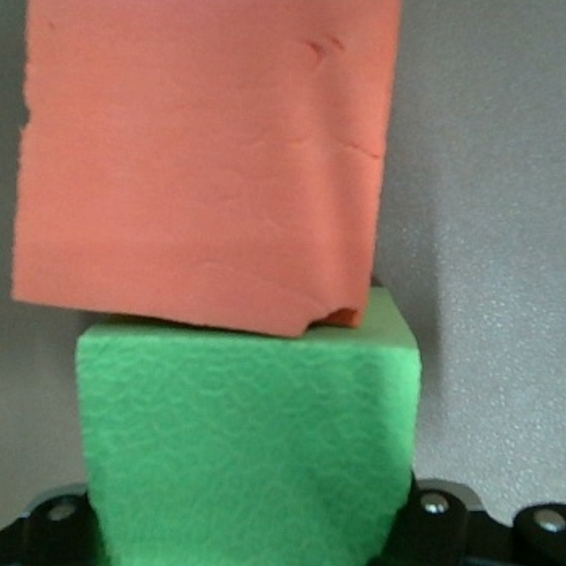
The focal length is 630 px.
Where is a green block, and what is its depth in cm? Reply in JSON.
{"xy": [248, 456], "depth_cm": 10.5}
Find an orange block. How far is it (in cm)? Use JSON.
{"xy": [206, 136], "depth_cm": 10.1}
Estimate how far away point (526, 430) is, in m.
0.162
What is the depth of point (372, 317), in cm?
12.1
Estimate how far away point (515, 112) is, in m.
0.155
